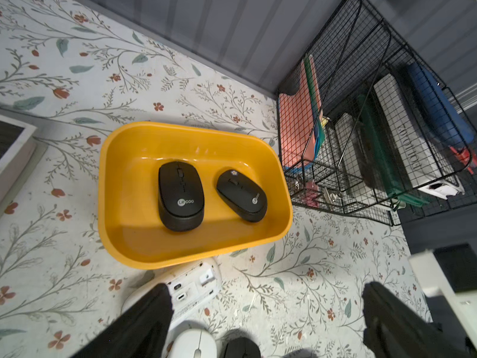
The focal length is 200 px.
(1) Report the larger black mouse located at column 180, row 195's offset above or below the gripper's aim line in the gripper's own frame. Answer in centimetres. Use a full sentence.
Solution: The TCP, moving up or down in the gripper frame to center on the larger black mouse located at column 180, row 195, needs to go 5.2 centimetres down.
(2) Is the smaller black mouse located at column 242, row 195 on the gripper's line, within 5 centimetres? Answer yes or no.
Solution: no
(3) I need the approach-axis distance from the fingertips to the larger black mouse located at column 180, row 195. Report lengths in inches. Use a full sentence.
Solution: Only counting the approach direction, the larger black mouse located at column 180, row 195 is forward of the fingertip plane by 6.6 inches.
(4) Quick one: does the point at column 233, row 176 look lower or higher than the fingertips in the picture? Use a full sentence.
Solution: In the picture, the point at column 233, row 176 appears higher than the fingertips.
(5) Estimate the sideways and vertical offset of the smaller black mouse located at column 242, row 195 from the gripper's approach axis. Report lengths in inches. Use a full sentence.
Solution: To center the smaller black mouse located at column 242, row 195 on the tool axis, the gripper moves 1.4 inches to the left and 3.2 inches down.
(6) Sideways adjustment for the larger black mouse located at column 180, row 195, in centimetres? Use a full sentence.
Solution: Relative to the jaws, the side-to-side position of the larger black mouse located at column 180, row 195 is 11.3 centimetres to the left.
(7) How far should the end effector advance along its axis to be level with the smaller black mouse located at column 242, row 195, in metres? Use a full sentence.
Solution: Along where the gripper points, the separation between its tips and the smaller black mouse located at column 242, row 195 is 0.215 metres.
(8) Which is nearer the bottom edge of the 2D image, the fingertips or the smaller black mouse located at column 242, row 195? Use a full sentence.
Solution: The fingertips are closer to the bottom edge than the smaller black mouse located at column 242, row 195.
